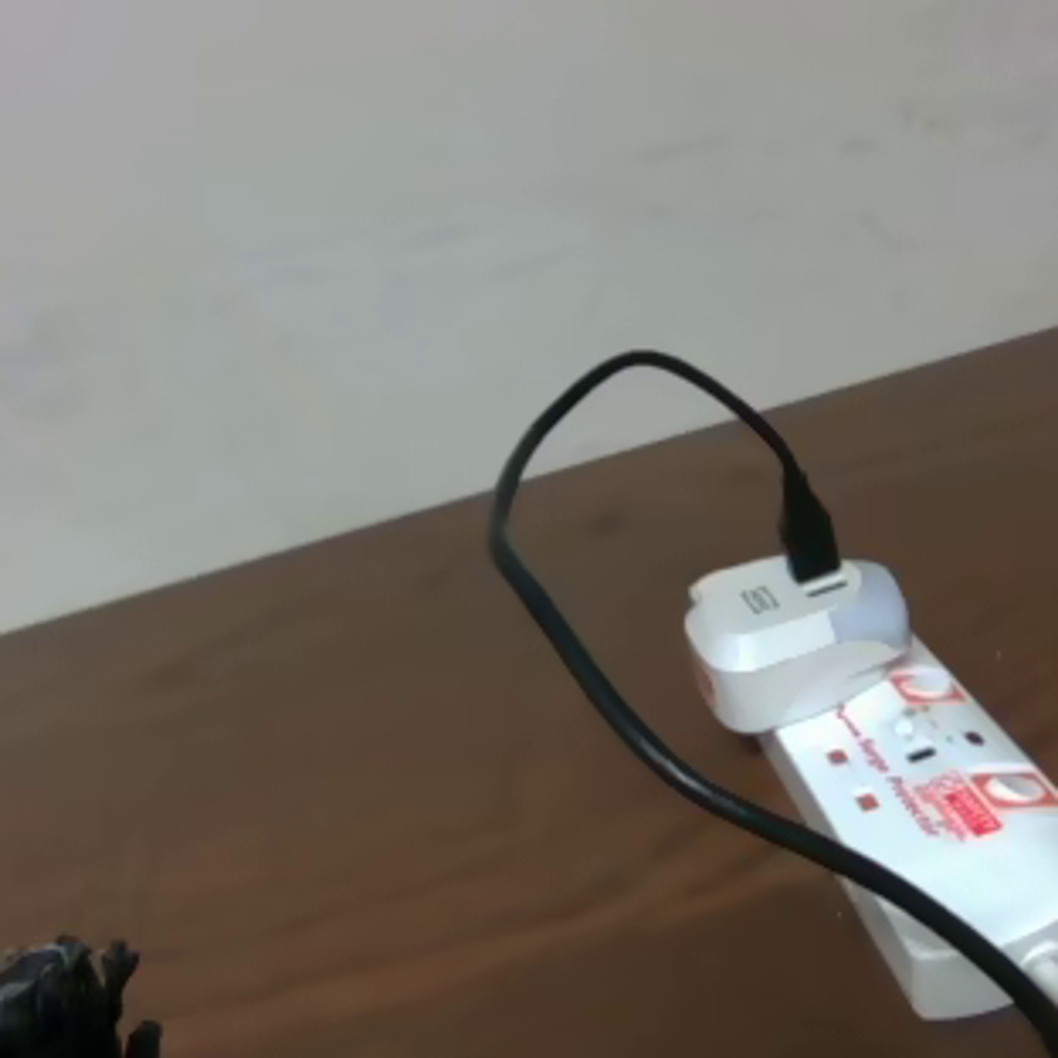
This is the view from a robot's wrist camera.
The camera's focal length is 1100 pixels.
**Would the white adapter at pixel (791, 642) have to move rightward in the picture to reach its centre?**
no

**If air were blown at the power strip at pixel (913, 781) from the photo's middle outward, which way would the power strip be pushed, left or right?**
right

